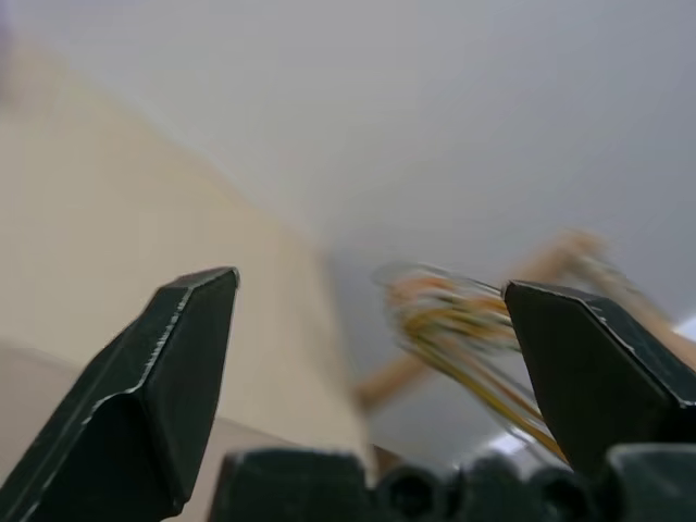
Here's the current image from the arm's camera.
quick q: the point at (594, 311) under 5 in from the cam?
yep

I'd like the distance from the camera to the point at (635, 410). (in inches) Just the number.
2.5

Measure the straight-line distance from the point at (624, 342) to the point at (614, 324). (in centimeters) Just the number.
0.4

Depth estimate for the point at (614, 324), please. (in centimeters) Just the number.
7.1

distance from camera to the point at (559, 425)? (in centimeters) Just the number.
8.3

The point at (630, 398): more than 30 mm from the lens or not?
yep

